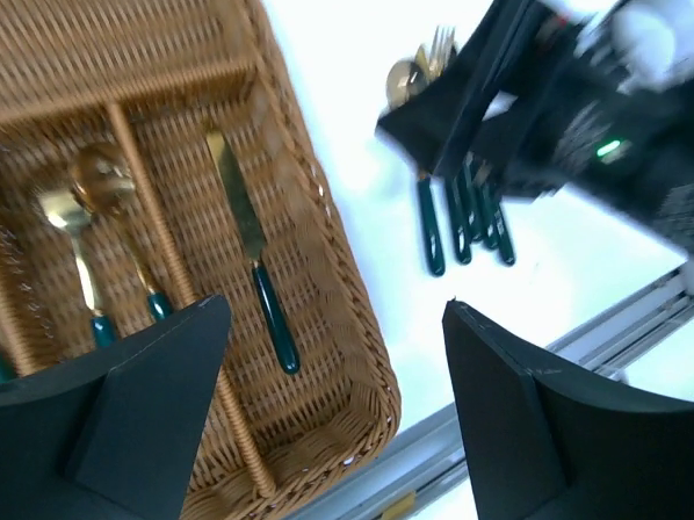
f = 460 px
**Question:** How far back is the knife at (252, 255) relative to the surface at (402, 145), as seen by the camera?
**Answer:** About 4.6 cm.

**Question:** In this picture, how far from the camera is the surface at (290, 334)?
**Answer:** About 33.4 cm.

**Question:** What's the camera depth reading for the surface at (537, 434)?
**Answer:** About 7.6 cm.

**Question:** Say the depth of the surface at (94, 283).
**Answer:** About 29.1 cm.

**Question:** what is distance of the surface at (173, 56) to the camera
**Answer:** About 31.6 cm.

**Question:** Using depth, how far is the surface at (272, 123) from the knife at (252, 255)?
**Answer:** About 9.3 cm.

